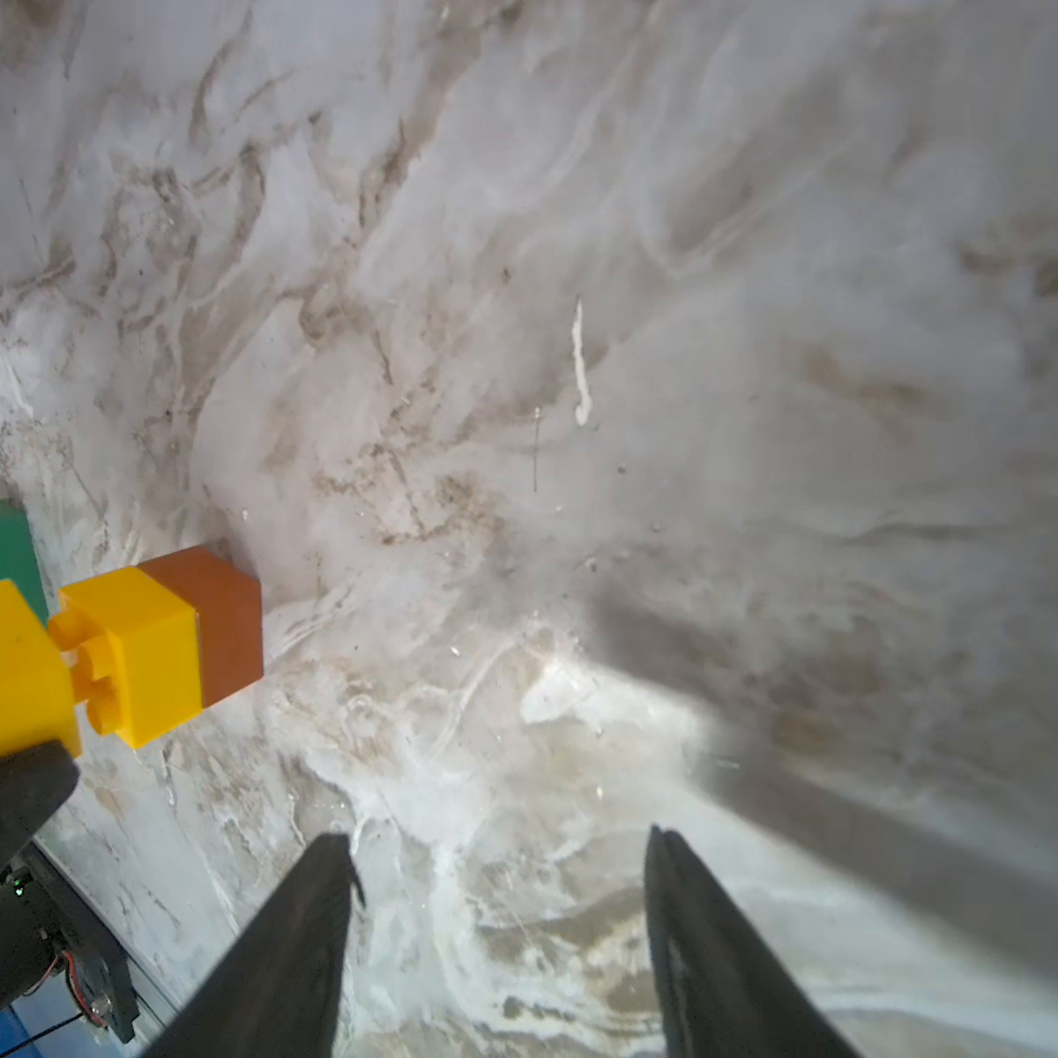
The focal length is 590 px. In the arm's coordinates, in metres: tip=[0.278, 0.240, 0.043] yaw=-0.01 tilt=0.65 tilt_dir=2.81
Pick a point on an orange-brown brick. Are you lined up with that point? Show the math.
Orange-brown brick: pixel (215, 623)
Going straight down, the gripper lands at: (589, 764)
Offset right in the picture ~ -0.105 m
Offset up in the picture ~ 0.007 m
Picture right, in the arm's axes = (cos(yaw), sin(yaw)) = (cos(-0.01), sin(-0.01)) = (1.000, -0.010)
Picture up, in the arm's axes = (-sin(yaw), cos(yaw)) = (0.010, 1.000)
Move = offset right * picture right + offset up * picture up = -0.105 * (1.000, -0.010) + 0.007 * (0.010, 1.000) = (-0.105, 0.008) m
Goal = tip + move = (0.278, 0.240) + (-0.105, 0.008) = (0.173, 0.248) m
Distance to move = sqrt((-0.105)**2 + 0.008**2) = 0.105 m
Lined up (within 0.02 m)? 0.105 >= 0.02, so no
